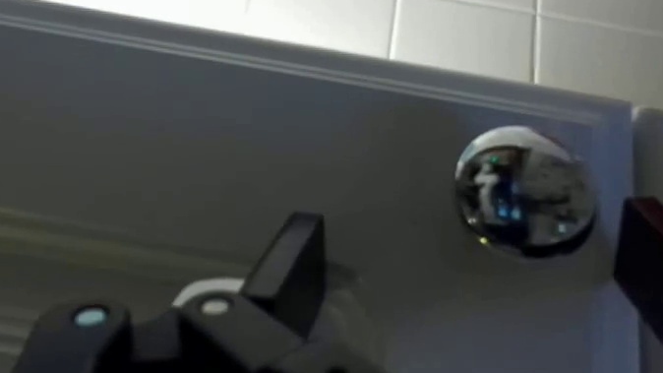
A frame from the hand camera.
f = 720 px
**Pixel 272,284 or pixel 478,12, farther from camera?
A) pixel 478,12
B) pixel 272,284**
A

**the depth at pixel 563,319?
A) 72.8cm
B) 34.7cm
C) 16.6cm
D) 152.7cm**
C

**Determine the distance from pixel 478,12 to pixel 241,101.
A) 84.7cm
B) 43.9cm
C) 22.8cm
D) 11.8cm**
B

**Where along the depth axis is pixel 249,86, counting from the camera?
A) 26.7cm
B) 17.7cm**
B

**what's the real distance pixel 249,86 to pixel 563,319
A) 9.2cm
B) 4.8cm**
A

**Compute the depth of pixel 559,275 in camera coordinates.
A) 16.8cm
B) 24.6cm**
A

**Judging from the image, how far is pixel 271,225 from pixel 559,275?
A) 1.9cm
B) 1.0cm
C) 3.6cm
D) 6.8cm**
D

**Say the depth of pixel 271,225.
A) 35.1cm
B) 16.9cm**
B

